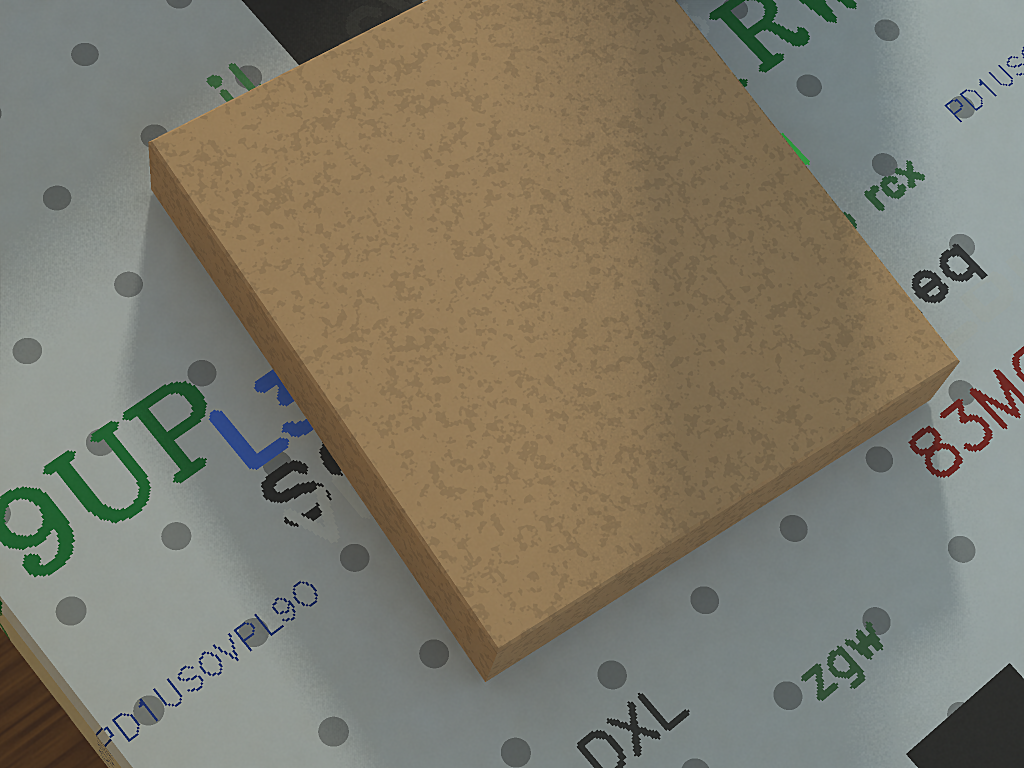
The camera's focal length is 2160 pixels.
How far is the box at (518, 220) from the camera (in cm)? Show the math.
Actual span ≈ 17.1 cm
Opposite edges: (384, 23), (727, 528)
Apparent span = sqrt((727 - 384)^2 + (528 - 23)^2) = 610 px
Distance = focal length * actual span / apparent span = 2160 * 17.1 / 610 = 60.6 cm
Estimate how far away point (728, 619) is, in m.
0.582
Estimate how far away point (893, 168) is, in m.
0.645
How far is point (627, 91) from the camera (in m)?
0.610
